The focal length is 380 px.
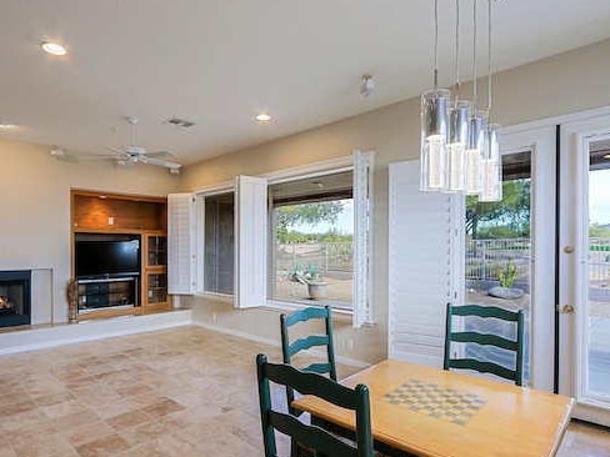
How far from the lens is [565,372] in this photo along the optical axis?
3.21 m

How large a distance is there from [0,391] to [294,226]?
155 inches

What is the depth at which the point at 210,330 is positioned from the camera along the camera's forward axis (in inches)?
255

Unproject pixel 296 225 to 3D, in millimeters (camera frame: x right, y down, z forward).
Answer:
(-137, -40, 5650)

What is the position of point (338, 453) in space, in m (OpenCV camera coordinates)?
(0.10, 0.69, 1.16)

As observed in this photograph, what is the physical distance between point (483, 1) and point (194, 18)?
6.20ft

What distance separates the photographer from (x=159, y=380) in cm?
402

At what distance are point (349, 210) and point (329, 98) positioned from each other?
151 cm

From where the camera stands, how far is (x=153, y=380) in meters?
4.01

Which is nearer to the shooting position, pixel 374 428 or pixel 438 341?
pixel 374 428

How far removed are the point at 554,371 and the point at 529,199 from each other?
146 cm

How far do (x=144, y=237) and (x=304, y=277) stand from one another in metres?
3.34

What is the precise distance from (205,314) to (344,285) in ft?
9.71

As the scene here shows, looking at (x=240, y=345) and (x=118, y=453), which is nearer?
(x=118, y=453)

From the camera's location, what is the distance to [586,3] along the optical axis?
2627mm

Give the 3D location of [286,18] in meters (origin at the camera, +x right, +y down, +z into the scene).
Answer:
(-0.13, -1.43, 2.64)

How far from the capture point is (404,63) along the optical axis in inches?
132

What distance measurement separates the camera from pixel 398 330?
4012 mm

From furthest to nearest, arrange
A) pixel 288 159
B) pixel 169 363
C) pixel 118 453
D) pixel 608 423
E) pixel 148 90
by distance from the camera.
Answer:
pixel 288 159, pixel 169 363, pixel 148 90, pixel 608 423, pixel 118 453

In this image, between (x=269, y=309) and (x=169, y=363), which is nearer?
(x=169, y=363)

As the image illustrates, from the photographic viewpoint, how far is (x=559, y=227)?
3284 mm

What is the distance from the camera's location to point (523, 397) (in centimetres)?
181

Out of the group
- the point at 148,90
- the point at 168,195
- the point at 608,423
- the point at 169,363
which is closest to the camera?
the point at 608,423
